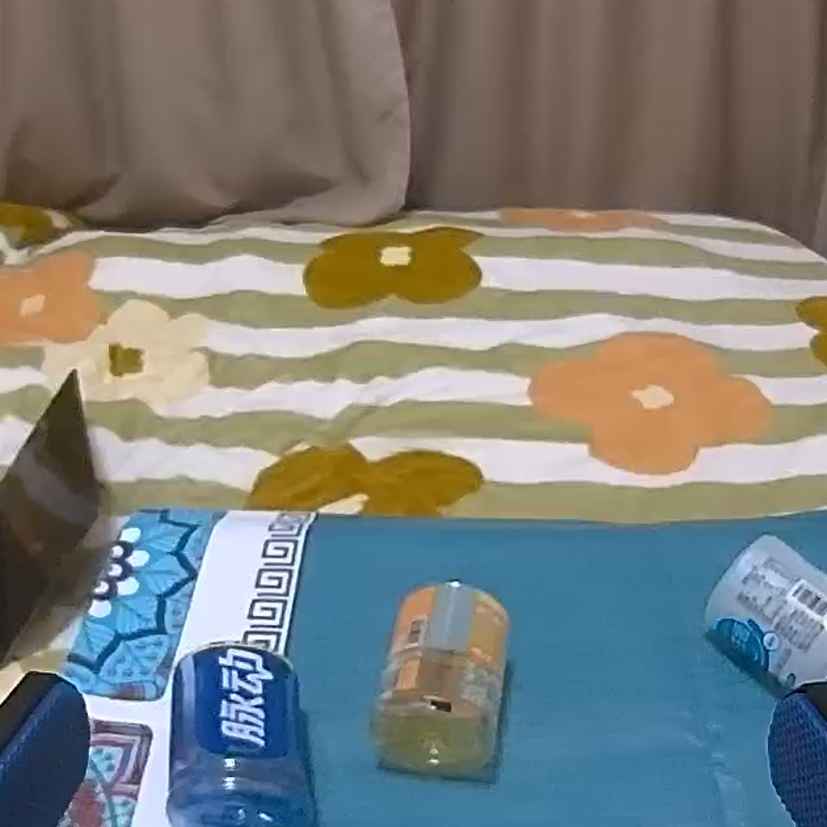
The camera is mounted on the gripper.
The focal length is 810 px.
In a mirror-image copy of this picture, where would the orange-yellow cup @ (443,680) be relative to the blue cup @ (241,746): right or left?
left

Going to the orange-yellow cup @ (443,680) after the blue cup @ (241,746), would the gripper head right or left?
right

